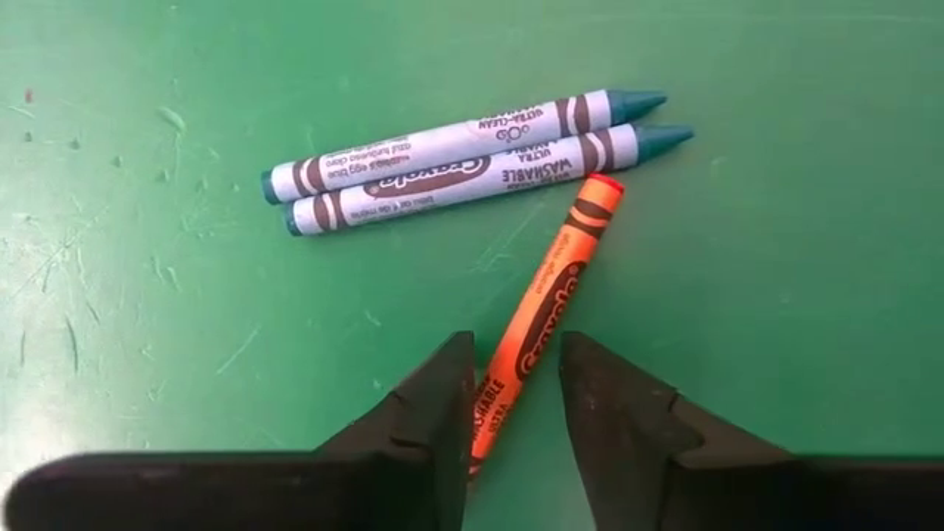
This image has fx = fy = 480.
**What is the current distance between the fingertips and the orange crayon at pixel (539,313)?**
0.013 m

